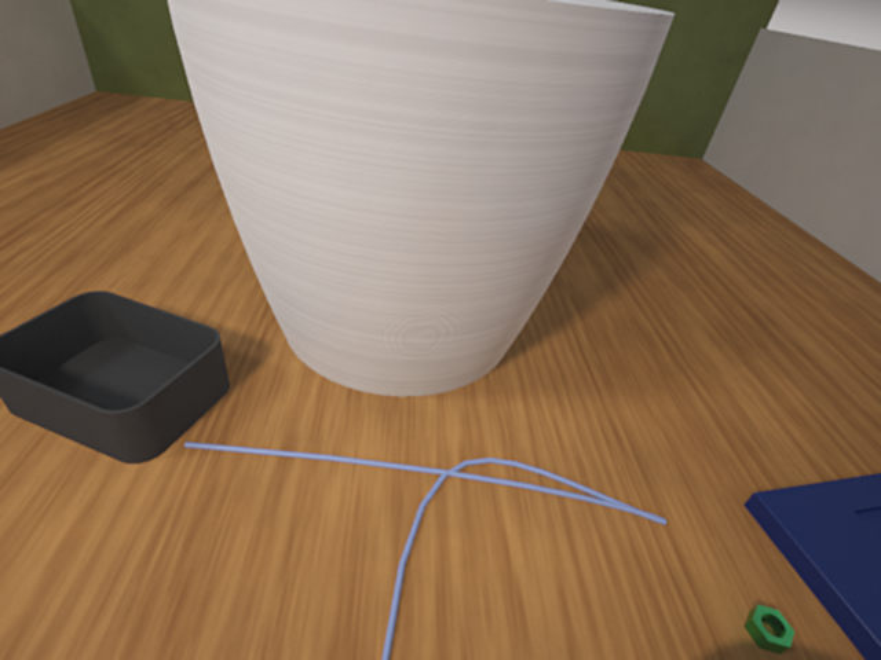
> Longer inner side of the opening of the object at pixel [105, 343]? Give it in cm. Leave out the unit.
10.1
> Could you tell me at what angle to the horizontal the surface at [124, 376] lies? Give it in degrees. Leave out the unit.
0
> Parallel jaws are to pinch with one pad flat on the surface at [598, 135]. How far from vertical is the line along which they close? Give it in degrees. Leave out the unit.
85
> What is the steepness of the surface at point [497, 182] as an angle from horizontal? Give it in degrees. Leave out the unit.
83
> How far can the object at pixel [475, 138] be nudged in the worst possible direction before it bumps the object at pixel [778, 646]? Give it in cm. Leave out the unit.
18.5
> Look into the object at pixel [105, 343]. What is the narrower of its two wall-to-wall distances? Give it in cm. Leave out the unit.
7.3
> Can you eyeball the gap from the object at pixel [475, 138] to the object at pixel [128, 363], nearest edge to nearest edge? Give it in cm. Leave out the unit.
3.6
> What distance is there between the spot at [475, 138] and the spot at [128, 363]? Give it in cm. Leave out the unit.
26.7
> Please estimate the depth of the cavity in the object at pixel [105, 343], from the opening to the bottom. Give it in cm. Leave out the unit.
3.8
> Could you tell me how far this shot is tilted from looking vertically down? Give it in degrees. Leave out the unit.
53
